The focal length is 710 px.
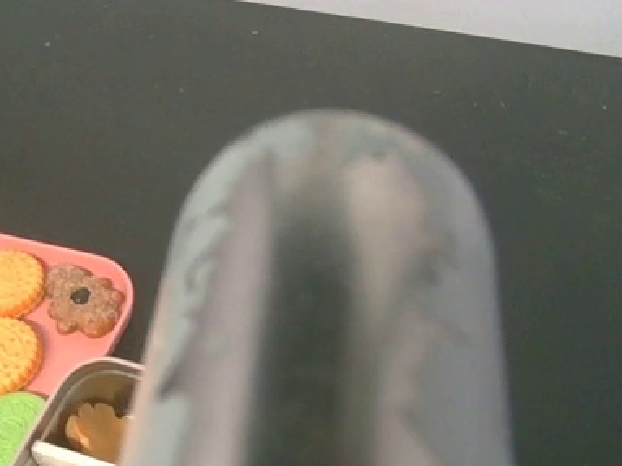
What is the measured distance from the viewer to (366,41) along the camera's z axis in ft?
1.877

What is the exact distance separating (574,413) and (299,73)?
316mm

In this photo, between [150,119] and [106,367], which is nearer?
[106,367]

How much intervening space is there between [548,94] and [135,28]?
334mm

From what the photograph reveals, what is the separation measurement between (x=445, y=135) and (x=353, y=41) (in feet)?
0.438

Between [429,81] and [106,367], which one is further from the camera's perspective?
[429,81]

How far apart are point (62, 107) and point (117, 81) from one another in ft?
0.156

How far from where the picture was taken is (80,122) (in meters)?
0.499

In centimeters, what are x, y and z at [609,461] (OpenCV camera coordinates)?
(13.9, 10.6, 33.1)

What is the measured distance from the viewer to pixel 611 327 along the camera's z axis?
383mm

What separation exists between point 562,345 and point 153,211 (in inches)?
9.83

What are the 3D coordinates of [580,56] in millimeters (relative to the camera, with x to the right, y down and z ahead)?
(210, -138, 560)

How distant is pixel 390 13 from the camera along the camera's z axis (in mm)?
606

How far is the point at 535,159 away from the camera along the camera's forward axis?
475 mm

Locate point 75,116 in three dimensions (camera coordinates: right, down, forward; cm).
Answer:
(-17.1, -8.5, 50.3)

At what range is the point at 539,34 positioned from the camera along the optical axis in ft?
1.908

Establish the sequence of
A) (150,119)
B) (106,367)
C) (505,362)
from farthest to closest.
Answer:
(150,119) > (505,362) > (106,367)

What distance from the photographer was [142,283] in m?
0.399

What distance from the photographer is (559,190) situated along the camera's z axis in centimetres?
45.5

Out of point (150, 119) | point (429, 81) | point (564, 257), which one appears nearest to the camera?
point (564, 257)

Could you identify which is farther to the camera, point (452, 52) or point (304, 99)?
point (452, 52)

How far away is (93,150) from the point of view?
0.478 meters

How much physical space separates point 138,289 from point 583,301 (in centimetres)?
24.8
